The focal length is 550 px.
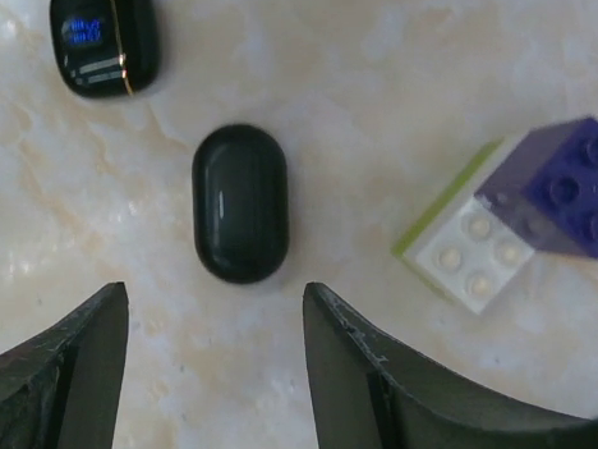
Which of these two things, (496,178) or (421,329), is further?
(421,329)

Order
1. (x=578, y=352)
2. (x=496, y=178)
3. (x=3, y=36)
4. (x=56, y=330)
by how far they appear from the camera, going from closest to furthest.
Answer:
(x=56, y=330)
(x=496, y=178)
(x=3, y=36)
(x=578, y=352)

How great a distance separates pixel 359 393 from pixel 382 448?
1.3cm

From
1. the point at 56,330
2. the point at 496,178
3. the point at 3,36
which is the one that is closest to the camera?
the point at 56,330

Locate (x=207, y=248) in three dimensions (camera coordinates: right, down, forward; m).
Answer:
(-0.038, 0.010, 0.223)

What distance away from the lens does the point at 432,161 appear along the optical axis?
251 millimetres

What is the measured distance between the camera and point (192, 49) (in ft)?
0.788

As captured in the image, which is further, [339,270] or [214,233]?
[339,270]

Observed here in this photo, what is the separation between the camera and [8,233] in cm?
23.5

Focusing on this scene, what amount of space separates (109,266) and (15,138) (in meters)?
0.071

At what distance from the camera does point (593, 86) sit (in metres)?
0.257

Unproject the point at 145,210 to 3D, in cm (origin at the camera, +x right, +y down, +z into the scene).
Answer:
(-6.9, -0.6, 24.1)

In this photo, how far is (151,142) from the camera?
240 millimetres

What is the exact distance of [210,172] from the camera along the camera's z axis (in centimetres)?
22.1

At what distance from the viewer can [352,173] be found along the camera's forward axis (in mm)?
248

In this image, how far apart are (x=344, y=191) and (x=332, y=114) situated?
0.034m

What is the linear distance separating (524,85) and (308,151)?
0.099 meters

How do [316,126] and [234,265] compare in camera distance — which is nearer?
[234,265]

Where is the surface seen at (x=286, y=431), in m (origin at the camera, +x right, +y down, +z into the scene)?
(-0.006, 0.093, 0.250)

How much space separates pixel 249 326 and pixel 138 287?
0.053 meters

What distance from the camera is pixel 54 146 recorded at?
23.6 cm

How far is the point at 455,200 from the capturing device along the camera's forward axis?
22.7 cm

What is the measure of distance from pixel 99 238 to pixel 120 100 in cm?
6.2
